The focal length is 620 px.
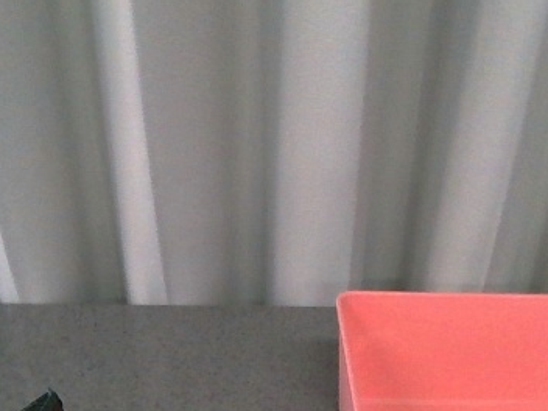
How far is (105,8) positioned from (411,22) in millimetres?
272

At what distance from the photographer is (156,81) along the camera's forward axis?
1.848ft

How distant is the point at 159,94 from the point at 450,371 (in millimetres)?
352

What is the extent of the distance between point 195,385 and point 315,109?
0.277 m

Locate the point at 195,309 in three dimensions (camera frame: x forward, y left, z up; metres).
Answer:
(0.680, 0.087, -0.115)

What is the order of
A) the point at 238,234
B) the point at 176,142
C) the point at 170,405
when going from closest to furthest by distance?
the point at 170,405, the point at 176,142, the point at 238,234

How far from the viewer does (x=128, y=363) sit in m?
0.575

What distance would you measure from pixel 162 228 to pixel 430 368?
292 millimetres

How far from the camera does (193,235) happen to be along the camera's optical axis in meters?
0.649

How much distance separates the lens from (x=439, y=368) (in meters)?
0.514

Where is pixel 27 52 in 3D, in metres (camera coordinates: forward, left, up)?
(0.573, 0.224, 0.138)

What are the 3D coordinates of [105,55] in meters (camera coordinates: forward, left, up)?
(0.570, 0.152, 0.134)

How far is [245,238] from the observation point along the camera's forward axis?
0.680m

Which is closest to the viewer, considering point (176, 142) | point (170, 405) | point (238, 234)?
point (170, 405)

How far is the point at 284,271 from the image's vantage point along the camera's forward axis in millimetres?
675

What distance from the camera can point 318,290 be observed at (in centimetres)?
68.1

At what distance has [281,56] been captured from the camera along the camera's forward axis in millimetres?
582

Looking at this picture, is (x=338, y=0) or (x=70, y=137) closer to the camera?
(x=338, y=0)

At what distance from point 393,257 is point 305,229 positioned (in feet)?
0.382

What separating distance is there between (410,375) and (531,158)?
0.836ft

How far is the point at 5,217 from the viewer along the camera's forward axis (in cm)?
62.0

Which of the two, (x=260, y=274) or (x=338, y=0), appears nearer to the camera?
(x=338, y=0)
